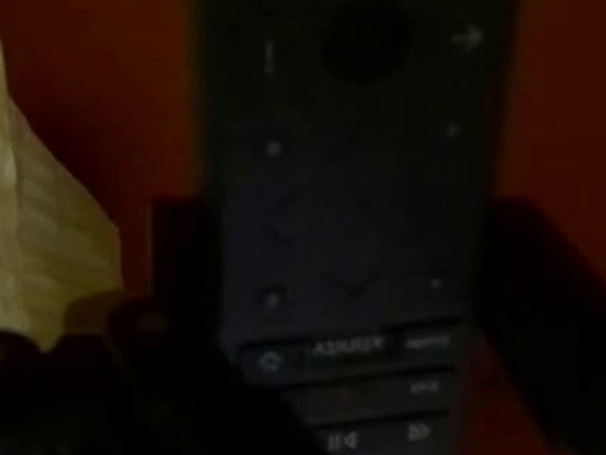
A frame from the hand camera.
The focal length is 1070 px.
Input: What is the depth value of pixel (171,129)?
Output: approx. 42.0 cm
Input: depth from camera for pixel (219,292)
Output: approx. 15.3 cm
Input: What distance is there between pixel (450,315) and pixel (415,362)?
Output: approx. 0.9 cm
